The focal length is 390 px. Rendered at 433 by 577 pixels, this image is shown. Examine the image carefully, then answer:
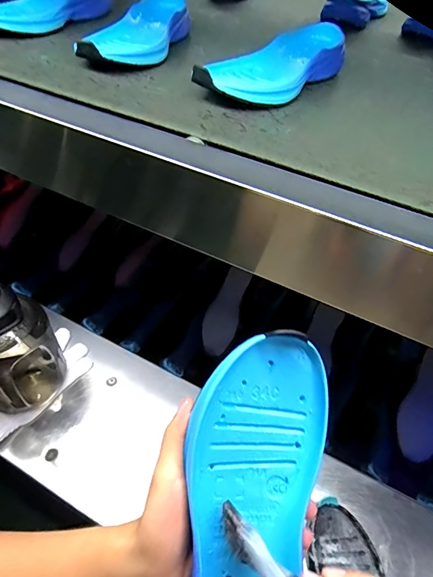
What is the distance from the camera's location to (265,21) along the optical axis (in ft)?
2.16

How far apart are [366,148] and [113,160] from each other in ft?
1.23

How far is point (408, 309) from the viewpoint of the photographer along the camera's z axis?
0.51 meters

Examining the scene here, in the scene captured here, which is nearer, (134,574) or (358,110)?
(134,574)

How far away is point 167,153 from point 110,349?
0.40 m

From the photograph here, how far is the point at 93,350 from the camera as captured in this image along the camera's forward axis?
670 millimetres

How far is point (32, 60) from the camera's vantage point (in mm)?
494

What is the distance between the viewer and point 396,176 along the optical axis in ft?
1.18

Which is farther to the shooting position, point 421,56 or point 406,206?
point 421,56

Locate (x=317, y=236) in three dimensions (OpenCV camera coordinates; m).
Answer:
(0.130, -0.067, 0.508)

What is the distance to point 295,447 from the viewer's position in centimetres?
27.1

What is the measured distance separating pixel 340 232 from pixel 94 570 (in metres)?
0.42

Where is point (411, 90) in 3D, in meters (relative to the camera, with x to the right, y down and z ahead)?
(0.250, -0.255, 0.506)

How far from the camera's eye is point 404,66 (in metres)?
0.55

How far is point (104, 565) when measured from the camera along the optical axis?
0.807 ft

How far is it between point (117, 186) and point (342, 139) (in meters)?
0.37

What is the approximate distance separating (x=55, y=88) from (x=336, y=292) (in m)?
0.42

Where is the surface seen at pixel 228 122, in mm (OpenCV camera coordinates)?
(12, -176, 416)

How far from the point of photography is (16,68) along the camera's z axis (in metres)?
0.47

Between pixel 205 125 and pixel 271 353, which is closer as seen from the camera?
pixel 271 353

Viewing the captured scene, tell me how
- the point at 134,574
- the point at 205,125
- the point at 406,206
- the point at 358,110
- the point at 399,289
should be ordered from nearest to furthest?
1. the point at 134,574
2. the point at 406,206
3. the point at 205,125
4. the point at 358,110
5. the point at 399,289

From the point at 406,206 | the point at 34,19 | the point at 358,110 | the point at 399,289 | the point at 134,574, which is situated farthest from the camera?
the point at 34,19

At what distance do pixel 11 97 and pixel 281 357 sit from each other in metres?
0.39
